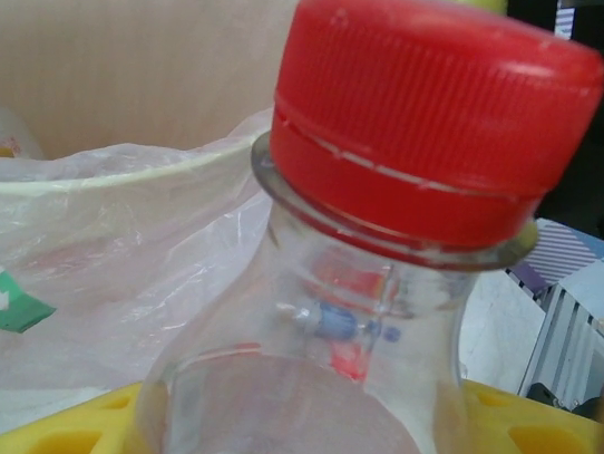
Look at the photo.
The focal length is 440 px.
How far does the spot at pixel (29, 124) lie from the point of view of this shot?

Depth: 346 mm.

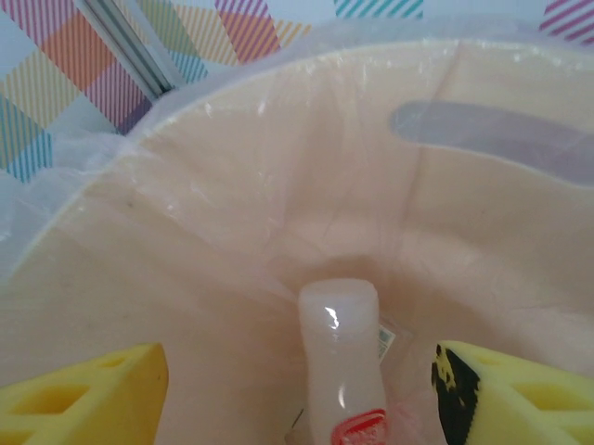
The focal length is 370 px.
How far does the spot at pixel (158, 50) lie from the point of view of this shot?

Depth: 613 mm.

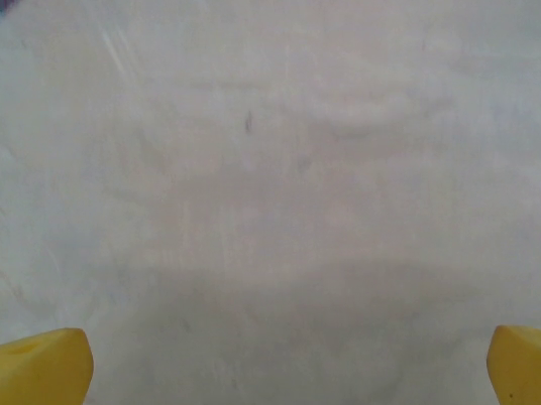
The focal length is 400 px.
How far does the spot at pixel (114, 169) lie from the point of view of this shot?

Depth: 199 mm.

